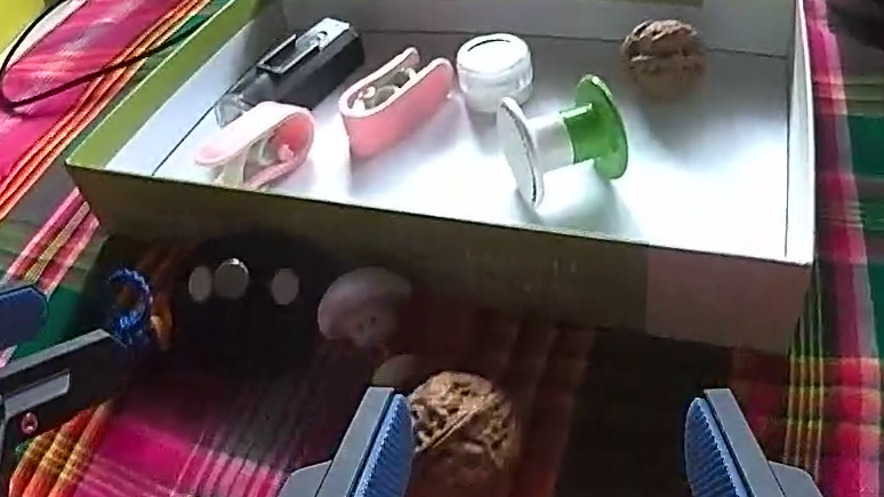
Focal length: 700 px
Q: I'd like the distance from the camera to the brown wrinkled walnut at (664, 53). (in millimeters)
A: Somewhere near 237 millimeters.
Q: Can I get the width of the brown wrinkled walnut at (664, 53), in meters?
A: About 0.030 meters.
